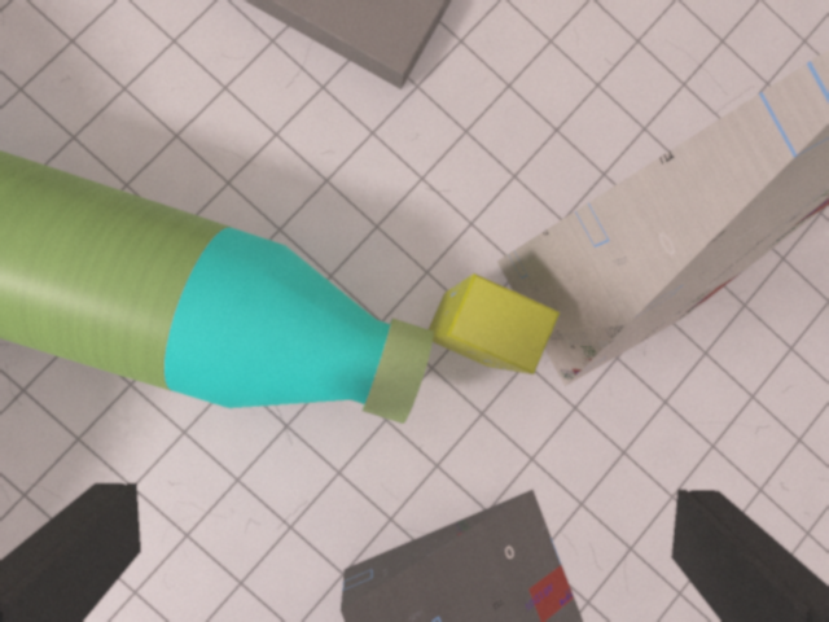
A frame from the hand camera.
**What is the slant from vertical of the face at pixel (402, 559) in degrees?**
0 deg

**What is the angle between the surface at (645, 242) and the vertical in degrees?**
0 deg

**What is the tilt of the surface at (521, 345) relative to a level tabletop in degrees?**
0 deg

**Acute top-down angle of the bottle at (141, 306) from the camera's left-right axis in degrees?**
18 deg

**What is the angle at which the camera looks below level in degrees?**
84 deg

